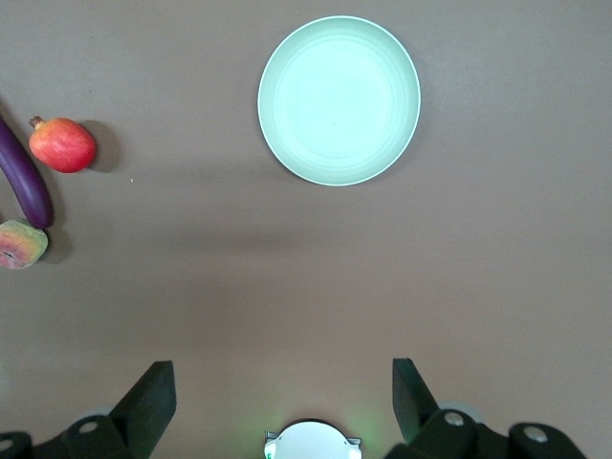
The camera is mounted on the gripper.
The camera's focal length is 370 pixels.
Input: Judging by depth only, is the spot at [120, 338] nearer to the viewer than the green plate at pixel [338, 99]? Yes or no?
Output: no
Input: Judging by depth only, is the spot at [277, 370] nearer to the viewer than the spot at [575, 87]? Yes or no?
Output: no
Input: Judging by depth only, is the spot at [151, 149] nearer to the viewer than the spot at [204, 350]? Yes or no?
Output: yes
